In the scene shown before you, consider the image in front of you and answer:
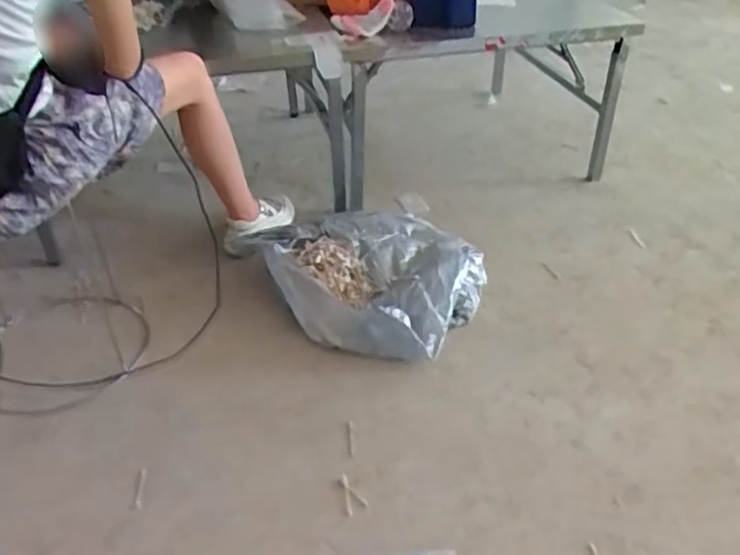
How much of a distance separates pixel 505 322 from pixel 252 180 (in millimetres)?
1016

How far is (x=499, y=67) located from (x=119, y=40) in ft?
4.088

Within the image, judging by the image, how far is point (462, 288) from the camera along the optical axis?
4.721 feet

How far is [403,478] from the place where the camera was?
117.5 centimetres

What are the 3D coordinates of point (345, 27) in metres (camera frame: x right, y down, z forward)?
(-0.055, -0.565, 1.498)

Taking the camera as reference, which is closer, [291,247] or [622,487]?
[622,487]

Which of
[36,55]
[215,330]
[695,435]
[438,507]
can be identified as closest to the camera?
[36,55]

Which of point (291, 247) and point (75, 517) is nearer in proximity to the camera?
point (75, 517)

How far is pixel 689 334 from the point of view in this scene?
4.661 ft

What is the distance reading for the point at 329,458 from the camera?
1221 mm

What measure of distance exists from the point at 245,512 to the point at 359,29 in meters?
1.052

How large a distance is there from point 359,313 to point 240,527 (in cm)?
49.1

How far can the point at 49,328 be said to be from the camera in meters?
1.518

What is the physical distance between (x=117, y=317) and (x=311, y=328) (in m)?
0.434

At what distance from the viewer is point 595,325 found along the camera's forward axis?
1.523m

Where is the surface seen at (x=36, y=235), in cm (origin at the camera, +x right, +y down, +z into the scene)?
(-75.8, -9.6, 150.7)

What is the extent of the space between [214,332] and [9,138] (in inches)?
23.65

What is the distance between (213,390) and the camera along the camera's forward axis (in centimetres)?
135.0

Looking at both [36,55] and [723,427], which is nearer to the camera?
[36,55]

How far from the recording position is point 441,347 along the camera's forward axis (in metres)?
1.338

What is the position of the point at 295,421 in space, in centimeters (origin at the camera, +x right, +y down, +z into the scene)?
(-14.4, 27.8, 128.3)

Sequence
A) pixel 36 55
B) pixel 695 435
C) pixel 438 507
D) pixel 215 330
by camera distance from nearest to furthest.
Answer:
pixel 36 55, pixel 438 507, pixel 695 435, pixel 215 330

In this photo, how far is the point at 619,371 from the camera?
4.622 ft
